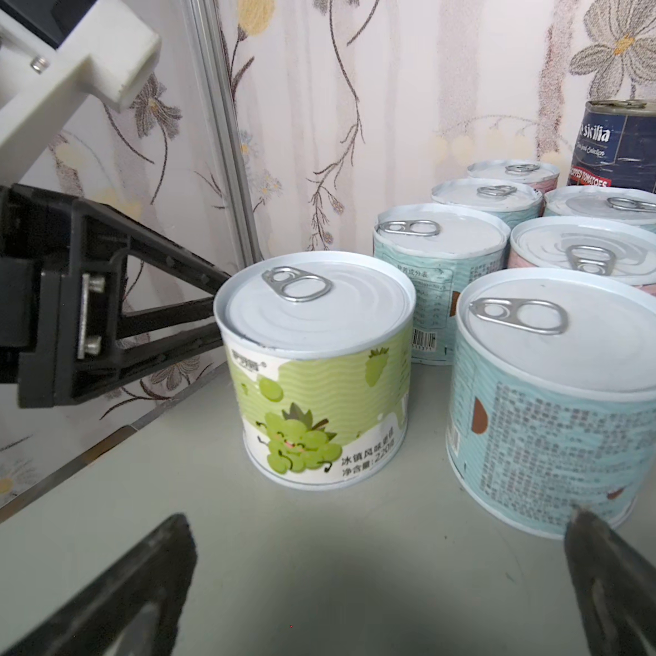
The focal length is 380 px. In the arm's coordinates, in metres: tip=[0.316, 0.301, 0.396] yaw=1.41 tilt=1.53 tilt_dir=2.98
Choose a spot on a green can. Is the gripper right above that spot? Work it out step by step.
Green can: pixel (322, 371)
Going straight down, the gripper lands at: (379, 617)
Offset right in the image ≈ -0.015 m
Offset up in the image ≈ 0.037 m
Image right, in the arm's axes = (cos(yaw), sin(yaw)) = (cos(1.41), sin(1.41)) = (0.160, 0.987)
Image up, in the arm's axes = (-sin(yaw), cos(yaw)) = (-0.987, 0.160)
Move = offset right · image right + offset up · image up = -0.015 · (0.160, 0.987) + 0.037 · (-0.987, 0.160) = (-0.039, -0.009) m
New position = tip + move = (0.316, 0.301) + (-0.039, -0.009) = (0.277, 0.292) m
Distance to move = √((-0.039)² + (-0.009)²) = 0.040 m
Lined up (within 0.02 m)? 0.040 ≥ 0.02, so no
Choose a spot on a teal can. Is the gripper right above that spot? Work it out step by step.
Teal can: pixel (571, 399)
Going straight down, the gripper lands at: (379, 617)
Offset right in the image ≈ 0.054 m
Offset up in the image ≈ 0.022 m
Image right, in the arm's axes = (cos(yaw), sin(yaw)) = (cos(1.41), sin(1.41)) = (0.160, 0.987)
Image up, in the arm's axes = (-sin(yaw), cos(yaw)) = (-0.987, 0.160)
Move = offset right · image right + offset up · image up = 0.054 · (0.160, 0.987) + 0.022 · (-0.987, 0.160) = (-0.013, 0.057) m
New position = tip + move = (0.316, 0.301) + (-0.013, 0.057) = (0.303, 0.358) m
Distance to move = √((-0.013)² + 0.057²) = 0.058 m
Lined up (within 0.02 m)? 0.058 ≥ 0.02, so no
